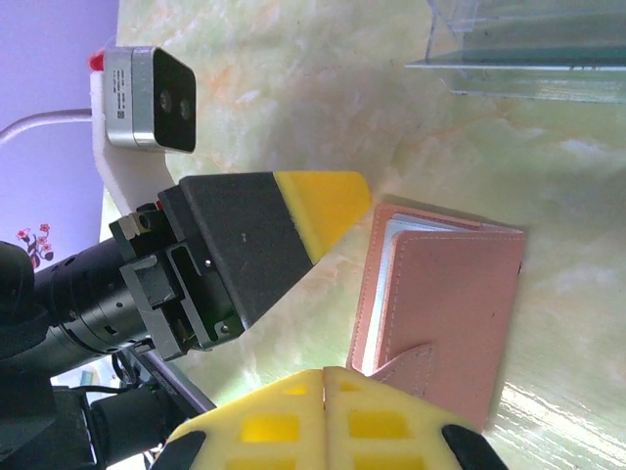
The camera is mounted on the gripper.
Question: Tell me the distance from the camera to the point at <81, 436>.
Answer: 32.8 cm

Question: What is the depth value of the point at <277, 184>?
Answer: 14.7 cm

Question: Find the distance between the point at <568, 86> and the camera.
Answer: 16.0 cm

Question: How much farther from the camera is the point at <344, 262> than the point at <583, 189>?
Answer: 8.5 cm

